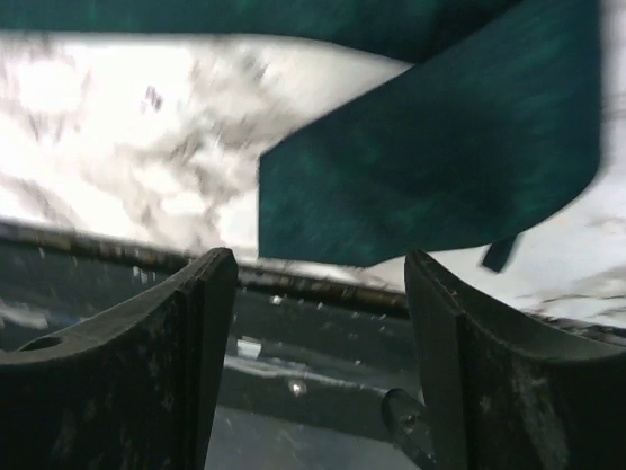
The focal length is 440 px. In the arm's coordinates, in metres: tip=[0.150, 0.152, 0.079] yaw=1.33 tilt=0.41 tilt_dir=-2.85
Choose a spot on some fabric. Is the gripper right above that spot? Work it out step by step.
Fabric: at (458, 154)
Spot straight below the gripper: (350, 183)
Offset right in the picture ≈ 0.044 m
Offset up in the picture ≈ 0.026 m
Picture right, in the arm's axes = (cos(yaw), sin(yaw)) = (cos(1.33), sin(1.33)) = (0.238, 0.971)
Picture up, in the arm's axes = (-sin(yaw), cos(yaw)) = (-0.971, 0.238)
Move = offset right × picture right + offset up × picture up = 0.044 × (0.238, 0.971) + 0.026 × (-0.971, 0.238) = (-0.015, 0.049) m
Target = tip + move = (0.150, 0.152) + (-0.015, 0.049) = (0.135, 0.201) m
Length of the move = √((-0.015)² + 0.049²) = 0.051 m
Lined up (within 0.02 m)? 0.051 ≥ 0.02, so no
